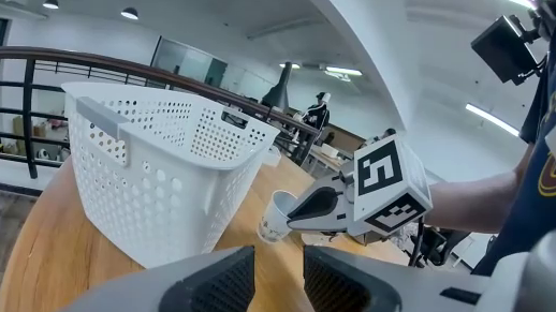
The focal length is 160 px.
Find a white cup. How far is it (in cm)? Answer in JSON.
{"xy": [273, 229], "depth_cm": 27.8}
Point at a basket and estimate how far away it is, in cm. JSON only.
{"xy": [167, 164], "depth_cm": 9.4}
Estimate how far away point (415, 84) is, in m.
2.80
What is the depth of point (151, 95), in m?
0.25
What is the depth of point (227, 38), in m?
4.63
